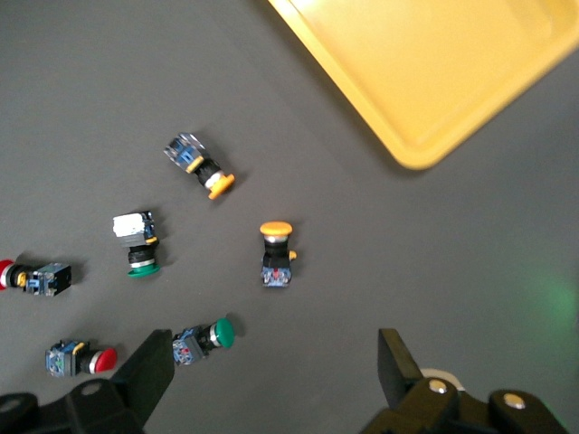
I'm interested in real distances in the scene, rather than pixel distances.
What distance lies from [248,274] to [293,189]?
127 mm

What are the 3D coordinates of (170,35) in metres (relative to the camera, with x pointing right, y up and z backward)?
(-0.140, 0.211, -0.401)

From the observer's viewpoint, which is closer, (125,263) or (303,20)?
(303,20)

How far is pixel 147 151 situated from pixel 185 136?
0.063 m

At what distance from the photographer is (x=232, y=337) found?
0.460 metres

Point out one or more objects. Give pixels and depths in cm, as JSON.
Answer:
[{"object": "yellow buttons", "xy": [201, 165], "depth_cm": 40.3}, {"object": "red button", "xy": [80, 359], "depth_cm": 45.3}, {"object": "yellow tray", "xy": [434, 63], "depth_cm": 40.8}]

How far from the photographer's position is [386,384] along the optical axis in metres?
0.135

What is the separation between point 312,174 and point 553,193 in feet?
1.011

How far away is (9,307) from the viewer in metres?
0.469

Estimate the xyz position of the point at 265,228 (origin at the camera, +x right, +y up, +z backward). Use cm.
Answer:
(-3.2, -1.2, -42.1)

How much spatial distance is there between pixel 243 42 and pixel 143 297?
0.348 metres

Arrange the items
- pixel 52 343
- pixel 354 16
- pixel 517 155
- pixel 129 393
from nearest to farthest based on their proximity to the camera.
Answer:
pixel 129 393 < pixel 354 16 < pixel 517 155 < pixel 52 343

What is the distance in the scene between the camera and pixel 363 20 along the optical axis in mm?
396

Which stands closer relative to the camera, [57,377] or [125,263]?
[125,263]

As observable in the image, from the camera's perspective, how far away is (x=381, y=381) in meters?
0.145

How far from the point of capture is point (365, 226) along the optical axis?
1.472 feet

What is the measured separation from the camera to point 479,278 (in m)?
0.464

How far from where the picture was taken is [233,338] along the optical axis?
1.519 feet
